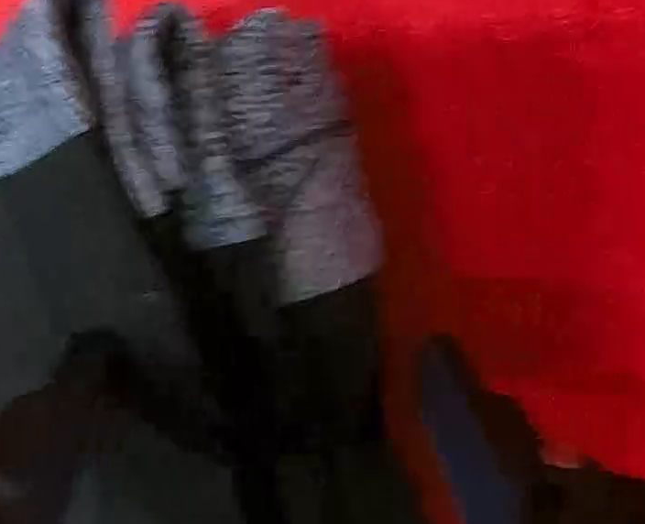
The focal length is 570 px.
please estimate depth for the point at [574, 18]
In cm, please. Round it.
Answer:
around 12 centimeters
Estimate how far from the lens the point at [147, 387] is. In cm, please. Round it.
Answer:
around 11 centimeters
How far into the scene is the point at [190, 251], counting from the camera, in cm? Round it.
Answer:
around 11 centimeters
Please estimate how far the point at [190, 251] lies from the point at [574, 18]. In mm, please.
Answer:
around 105 millimeters
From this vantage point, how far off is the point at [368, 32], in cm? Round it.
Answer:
around 15 centimeters
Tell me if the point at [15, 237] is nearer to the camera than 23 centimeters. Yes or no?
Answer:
yes
